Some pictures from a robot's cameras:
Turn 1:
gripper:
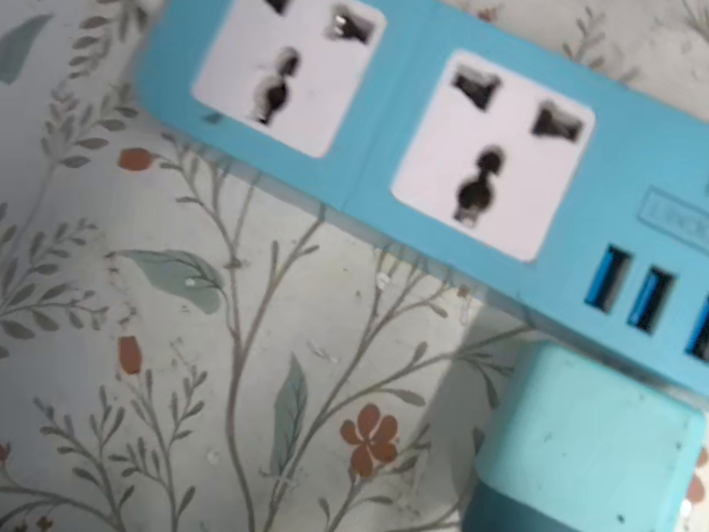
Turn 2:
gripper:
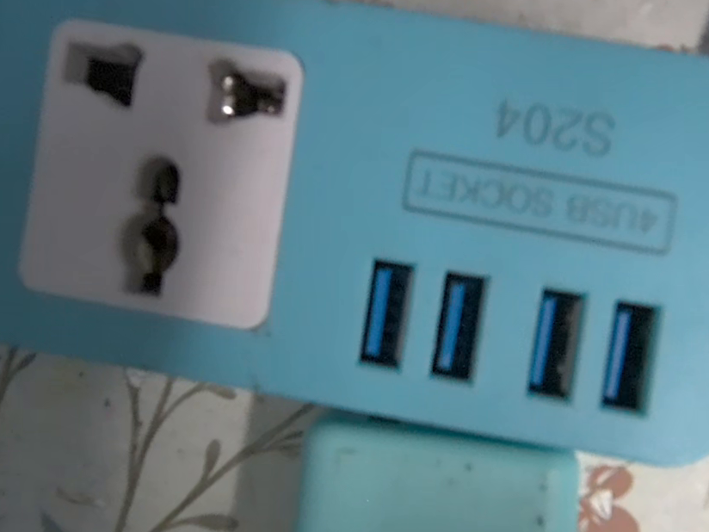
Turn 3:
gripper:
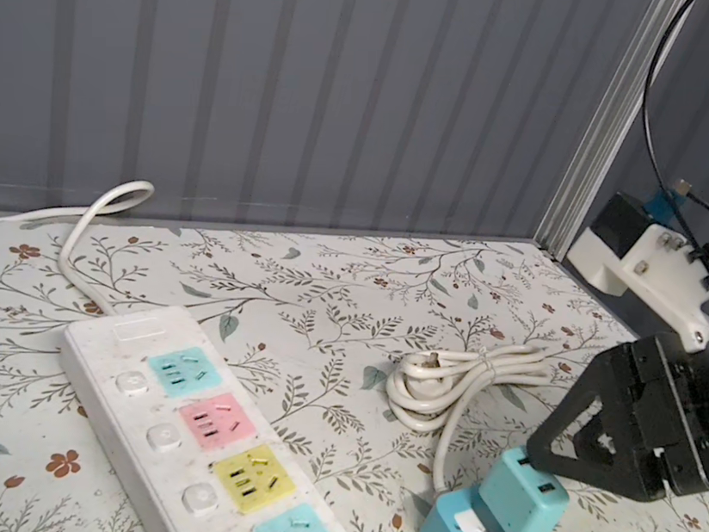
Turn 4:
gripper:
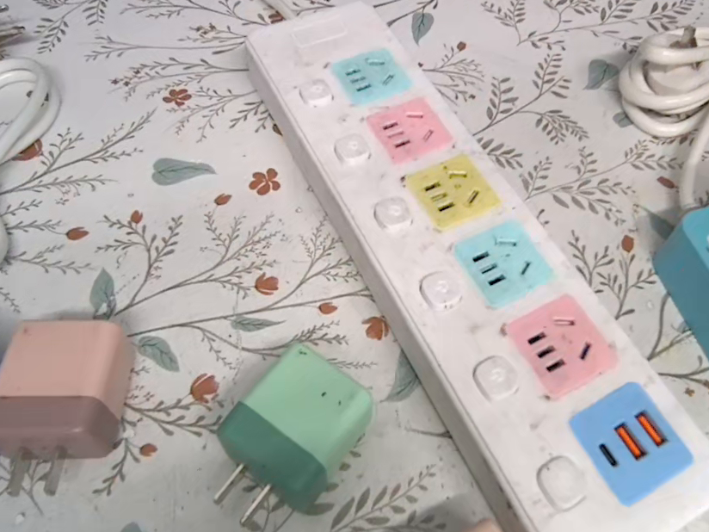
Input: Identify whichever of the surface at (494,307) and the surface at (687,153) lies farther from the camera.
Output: the surface at (687,153)
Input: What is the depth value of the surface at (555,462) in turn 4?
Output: 19.7 cm
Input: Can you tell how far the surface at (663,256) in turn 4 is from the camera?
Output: 26.7 cm
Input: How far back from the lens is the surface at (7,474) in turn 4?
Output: 23.5 cm
